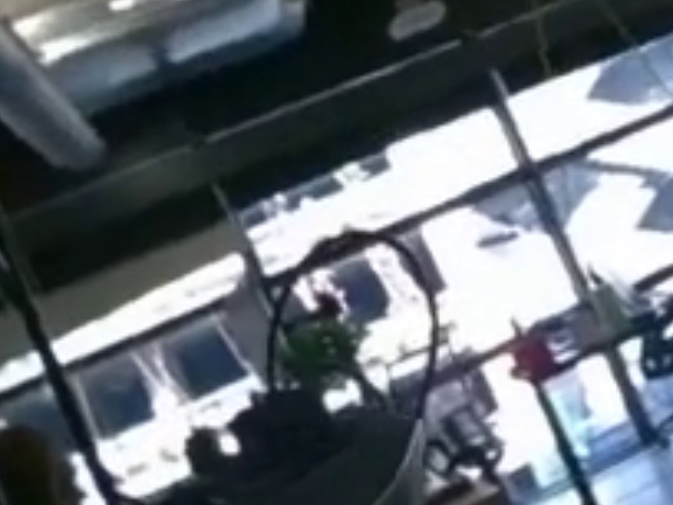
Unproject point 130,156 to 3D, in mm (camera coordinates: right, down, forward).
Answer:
(-753, -359, 4329)

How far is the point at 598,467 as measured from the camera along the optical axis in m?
4.089

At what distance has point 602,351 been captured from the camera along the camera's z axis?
4.172m

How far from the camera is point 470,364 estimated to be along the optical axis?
4.206m

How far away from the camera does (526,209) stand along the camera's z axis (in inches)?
168.30

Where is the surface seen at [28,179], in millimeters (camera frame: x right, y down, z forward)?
(-1114, -265, 4310)

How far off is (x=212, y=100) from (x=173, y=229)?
0.525 metres

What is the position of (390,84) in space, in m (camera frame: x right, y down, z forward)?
(0.231, -0.667, 4.355)

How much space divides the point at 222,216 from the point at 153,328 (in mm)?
494

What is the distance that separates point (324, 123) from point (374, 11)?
50.1 cm

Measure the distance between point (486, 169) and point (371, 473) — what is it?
4.263 metres

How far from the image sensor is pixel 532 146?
4.306 m

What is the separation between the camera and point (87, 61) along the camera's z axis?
3.946 m

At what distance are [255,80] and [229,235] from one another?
2.038 ft

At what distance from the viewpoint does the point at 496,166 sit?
4298 millimetres

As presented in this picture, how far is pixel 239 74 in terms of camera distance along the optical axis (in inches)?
172.35

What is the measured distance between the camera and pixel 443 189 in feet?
14.086
